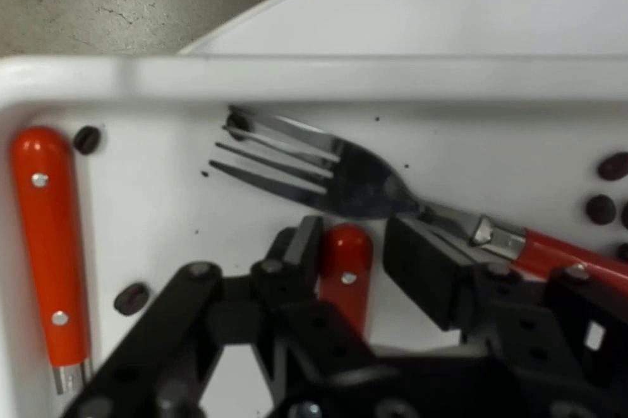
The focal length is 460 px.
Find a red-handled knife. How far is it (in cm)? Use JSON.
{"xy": [48, 248], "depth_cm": 15.0}
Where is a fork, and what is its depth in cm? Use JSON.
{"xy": [366, 181], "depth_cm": 15.3}
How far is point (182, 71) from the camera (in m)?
0.127
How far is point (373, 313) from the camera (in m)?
0.100
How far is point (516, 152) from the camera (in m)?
0.155
